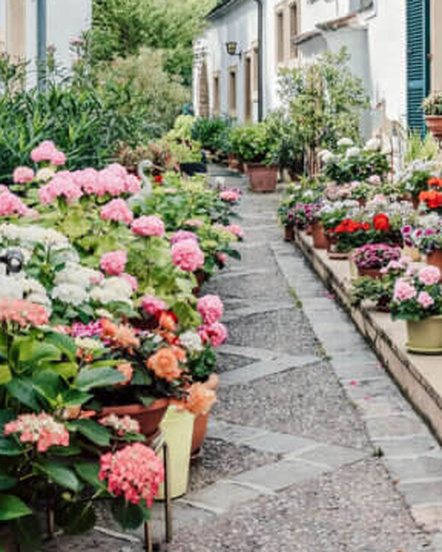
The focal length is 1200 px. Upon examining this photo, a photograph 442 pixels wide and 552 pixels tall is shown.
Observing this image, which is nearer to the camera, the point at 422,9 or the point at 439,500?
the point at 439,500

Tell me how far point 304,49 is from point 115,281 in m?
13.2

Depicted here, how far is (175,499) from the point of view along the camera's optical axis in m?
4.76

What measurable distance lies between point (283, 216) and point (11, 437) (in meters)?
9.07

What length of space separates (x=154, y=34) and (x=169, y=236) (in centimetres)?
2046

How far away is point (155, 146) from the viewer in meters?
10.9

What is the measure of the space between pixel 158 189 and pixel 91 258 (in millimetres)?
2796

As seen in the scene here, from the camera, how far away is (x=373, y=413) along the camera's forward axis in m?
6.06

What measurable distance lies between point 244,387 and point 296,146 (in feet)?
30.5

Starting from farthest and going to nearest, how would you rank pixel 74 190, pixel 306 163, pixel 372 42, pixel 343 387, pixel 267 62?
1. pixel 267 62
2. pixel 306 163
3. pixel 372 42
4. pixel 343 387
5. pixel 74 190

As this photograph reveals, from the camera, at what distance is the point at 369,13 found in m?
13.3

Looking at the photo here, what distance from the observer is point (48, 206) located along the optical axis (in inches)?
234

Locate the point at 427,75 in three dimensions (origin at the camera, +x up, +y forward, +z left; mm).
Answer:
(1705, 10064, -1755)

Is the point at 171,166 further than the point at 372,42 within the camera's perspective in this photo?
No

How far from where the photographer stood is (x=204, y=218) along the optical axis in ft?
27.0

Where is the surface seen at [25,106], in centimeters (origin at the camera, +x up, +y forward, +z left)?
(114, 811, 131)

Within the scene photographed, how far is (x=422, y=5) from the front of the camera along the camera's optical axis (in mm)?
10060

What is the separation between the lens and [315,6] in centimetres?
1718

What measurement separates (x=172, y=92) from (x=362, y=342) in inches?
519

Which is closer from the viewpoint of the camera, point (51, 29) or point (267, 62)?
point (51, 29)

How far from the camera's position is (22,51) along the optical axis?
1175 cm

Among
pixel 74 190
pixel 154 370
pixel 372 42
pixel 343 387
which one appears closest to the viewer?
pixel 154 370

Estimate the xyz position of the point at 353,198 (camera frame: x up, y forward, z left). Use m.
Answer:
(0.66, 10.06, -1.12)
